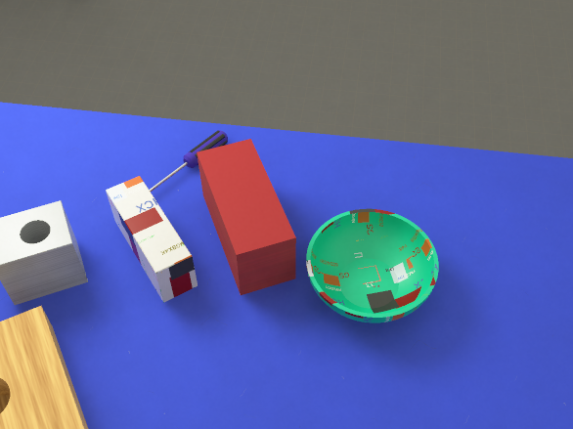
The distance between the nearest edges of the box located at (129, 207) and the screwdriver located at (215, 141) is 0.5 inches.
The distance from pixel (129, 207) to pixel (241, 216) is 4.6 inches.
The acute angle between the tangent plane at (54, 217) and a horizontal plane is 0°.
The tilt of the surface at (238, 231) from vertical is 90°.
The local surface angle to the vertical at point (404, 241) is 36°.
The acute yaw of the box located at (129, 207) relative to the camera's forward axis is 31°.
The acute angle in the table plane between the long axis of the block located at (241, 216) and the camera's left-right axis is 70°.
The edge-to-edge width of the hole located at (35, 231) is 1.1 inches.
